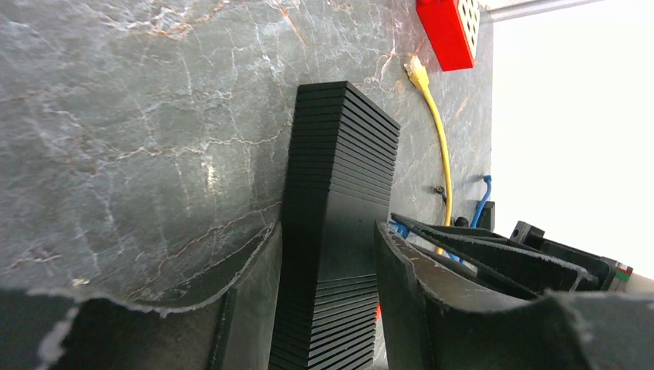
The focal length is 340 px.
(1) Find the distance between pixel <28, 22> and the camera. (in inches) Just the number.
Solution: 3.1
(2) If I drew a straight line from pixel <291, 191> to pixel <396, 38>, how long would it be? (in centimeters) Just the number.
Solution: 17.0
